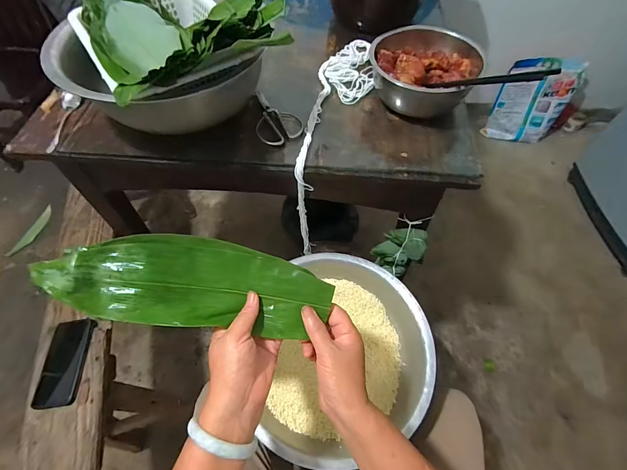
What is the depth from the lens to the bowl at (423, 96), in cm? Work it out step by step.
Edges: (370, 61), (484, 61)
Physical size across the line of sight: about 20.7 cm
Size in pixels = 484 - 370 = 114 px
Focal length: about 320 px
Distance = focal length * physical size / size in pixels = 320 * 20.7 / 114 = 58.1 cm
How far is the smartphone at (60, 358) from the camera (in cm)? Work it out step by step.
Edges: (79, 319), (51, 408)
Physical size across the line of sight: about 18.4 cm
Size in pixels = sqrt((79 - 51)^2 + (408 - 319)^2) = 93 px
Distance = focal length * physical size / size in pixels = 320 * 18.4 / 93 = 63.3 cm
